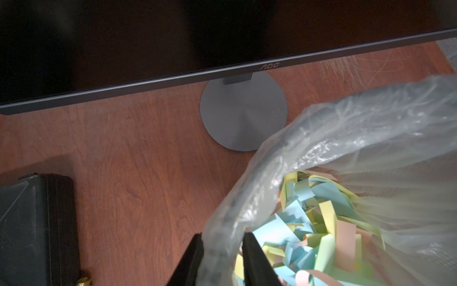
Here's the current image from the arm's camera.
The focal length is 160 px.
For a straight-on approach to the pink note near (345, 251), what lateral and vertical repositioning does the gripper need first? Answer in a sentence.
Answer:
The alignment correction needed for the pink note near (345, 251) in the gripper's frame is 13.5 centimeters to the right and 9.4 centimeters down.
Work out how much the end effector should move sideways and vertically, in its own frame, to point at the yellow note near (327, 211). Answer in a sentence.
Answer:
To line the gripper up with the yellow note near (327, 211) in its own frame, it should move 11.8 centimeters to the right and 5.9 centimeters down.
